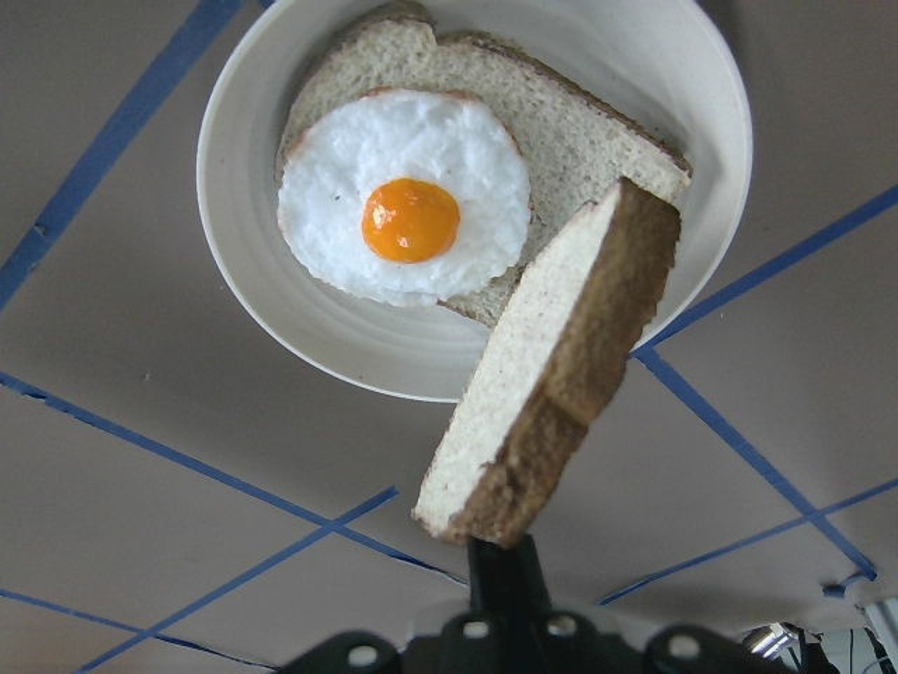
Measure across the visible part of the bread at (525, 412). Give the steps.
Real size ≈ 8.4 cm
Edges: (455, 542), (646, 192)
Size in the image = √((646 − 455)² + (542 − 192)²) = 399 px
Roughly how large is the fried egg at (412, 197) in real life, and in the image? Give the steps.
Real size ≈ 8.9 cm
Edges: (278, 197), (528, 197)
Size in the image = 528 − 278 = 250 px
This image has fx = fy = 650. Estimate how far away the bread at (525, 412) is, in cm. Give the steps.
Depth = focal length × real size ÷ size in the image = 650 × 8.4 ÷ 399 = 13.7 cm
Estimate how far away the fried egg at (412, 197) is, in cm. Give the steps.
Depth = focal length × real size ÷ size in the image = 650 × 8.9 ÷ 250 = 23.1 cm
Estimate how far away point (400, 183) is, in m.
0.225
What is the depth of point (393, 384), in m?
0.302
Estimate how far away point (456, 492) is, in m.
0.149
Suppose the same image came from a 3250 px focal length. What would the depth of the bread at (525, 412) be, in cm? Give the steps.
Depth = focal length × real size ÷ size in the image = 3250 × 8.4 ÷ 399 = 68.4 cm
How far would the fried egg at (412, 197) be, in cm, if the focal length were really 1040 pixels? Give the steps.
Depth = focal length × real size ÷ size in the image = 1040 × 8.9 ÷ 250 = 37.0 cm
